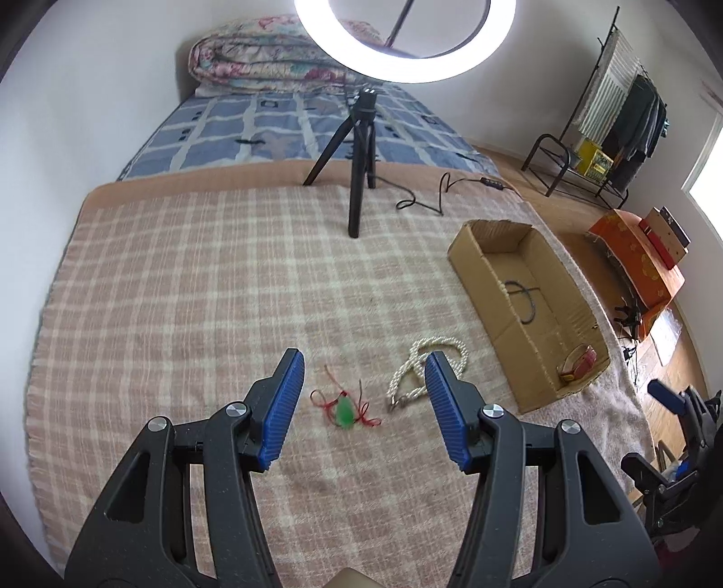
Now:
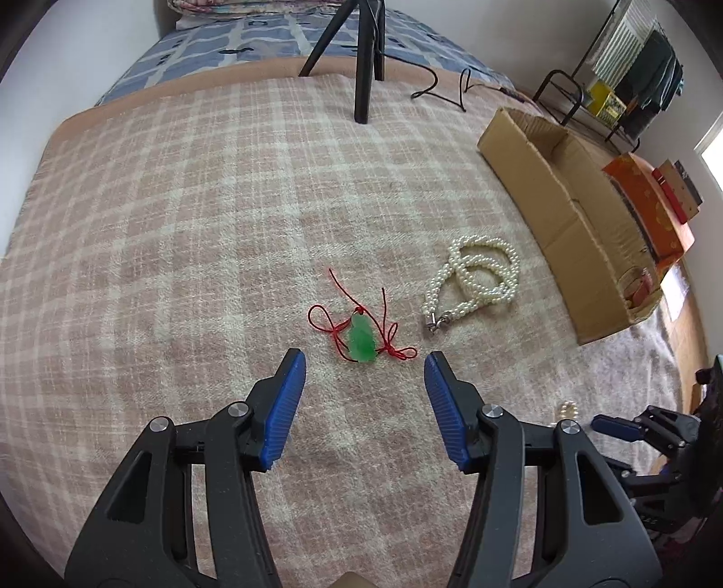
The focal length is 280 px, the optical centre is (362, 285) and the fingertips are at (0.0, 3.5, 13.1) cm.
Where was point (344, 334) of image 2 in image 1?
[333, 408]
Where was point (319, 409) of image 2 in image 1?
[315, 454]
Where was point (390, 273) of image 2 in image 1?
[366, 368]
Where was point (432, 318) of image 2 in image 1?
[392, 400]
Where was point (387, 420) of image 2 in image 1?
[360, 464]
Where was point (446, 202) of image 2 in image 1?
[413, 311]
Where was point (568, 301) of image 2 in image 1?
[511, 380]
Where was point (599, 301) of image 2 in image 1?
[537, 379]
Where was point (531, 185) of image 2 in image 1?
[484, 292]
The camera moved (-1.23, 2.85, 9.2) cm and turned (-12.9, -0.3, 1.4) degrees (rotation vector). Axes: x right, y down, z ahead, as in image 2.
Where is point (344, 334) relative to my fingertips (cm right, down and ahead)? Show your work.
In image 1: (333, 408)
Lens distortion: small
Corrected for the turn = (333, 408) rotated by (12.9, 0.3, -1.4) degrees = (338, 339)
Disparity in x = 338 - 344 = -6 px, too small to triangulate
Depth: about 16.5 cm
Right of the camera = (x - centre x) * depth / focal length = (344 - 362) * 16.5 / 280 = -1.1 cm
Down from the camera = (y - centre y) * depth / focal length = (334 - 285) * 16.5 / 280 = 2.9 cm
Offset = (right, down, depth) - fingertips = (-1.1, 2.9, 16.5) - (0.0, 3.5, 13.1) = (-1.1, -0.6, 3.4) cm
Between the fingers? no
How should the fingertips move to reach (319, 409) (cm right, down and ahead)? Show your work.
In image 1: (315, 454)
Lens distortion: too large to triangulate
Depth: about 14.5 cm
Right of the camera: about -2.4 cm
Down from the camera: about 7.0 cm
Offset = (right, down, depth) - fingertips = (-2.4, 7.0, 14.5) - (0.0, 3.5, 13.1) = (-2.4, 3.5, 1.4) cm
Between the fingers? no
